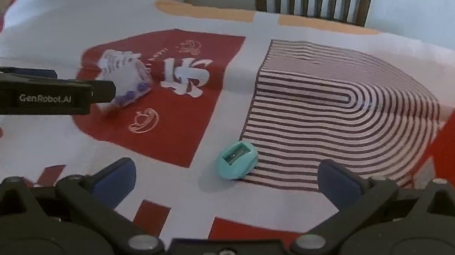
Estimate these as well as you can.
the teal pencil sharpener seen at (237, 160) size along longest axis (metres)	0.039
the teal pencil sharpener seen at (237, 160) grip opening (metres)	0.028
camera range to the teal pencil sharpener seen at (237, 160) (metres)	0.232
